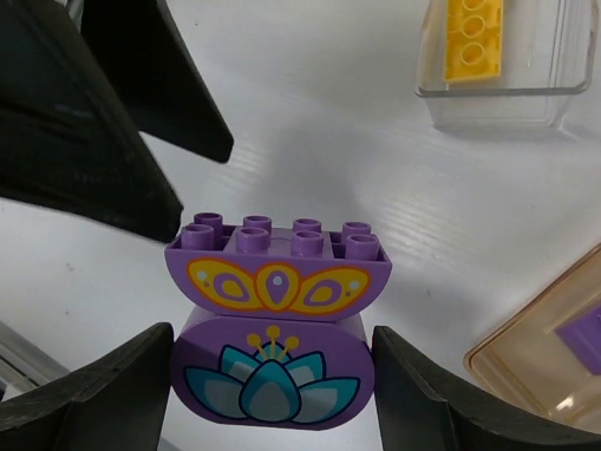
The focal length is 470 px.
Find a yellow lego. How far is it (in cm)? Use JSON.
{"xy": [475, 15], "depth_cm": 26.5}
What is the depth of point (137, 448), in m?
0.11
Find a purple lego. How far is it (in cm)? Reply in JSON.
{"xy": [270, 352], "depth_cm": 13.8}
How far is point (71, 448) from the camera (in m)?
0.08
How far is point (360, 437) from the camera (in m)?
0.31
